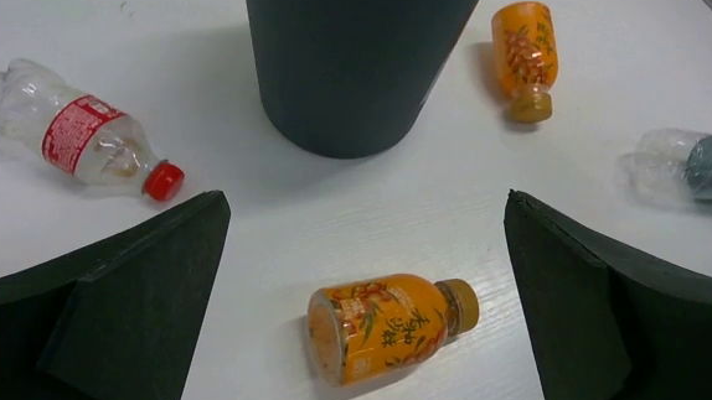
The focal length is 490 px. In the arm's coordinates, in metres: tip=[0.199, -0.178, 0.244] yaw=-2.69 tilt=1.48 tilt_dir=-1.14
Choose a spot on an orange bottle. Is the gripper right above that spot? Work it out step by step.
Orange bottle: at (385, 323)
Going straight down, the gripper lands at: (311, 352)
Error right in the image ≈ 0.043 m
Error up in the image ≈ 0.009 m
Image right, in the arm's axes = (cos(yaw), sin(yaw)) = (cos(-2.69), sin(-2.69)) = (-0.900, -0.436)
Image up, in the arm's axes = (-sin(yaw), cos(yaw)) = (0.436, -0.900)
Move = error right * image right + error up * image up = 0.043 * (-0.900, -0.436) + 0.009 * (0.436, -0.900) = (-0.035, -0.027) m
Goal = tip + move = (0.199, -0.178) + (-0.035, -0.027) = (0.164, -0.205) m
Distance to move = sqrt((-0.035)^2 + (-0.027)^2) = 0.044 m
Lined up (within 0.02 m)? 0.044 >= 0.02, so no
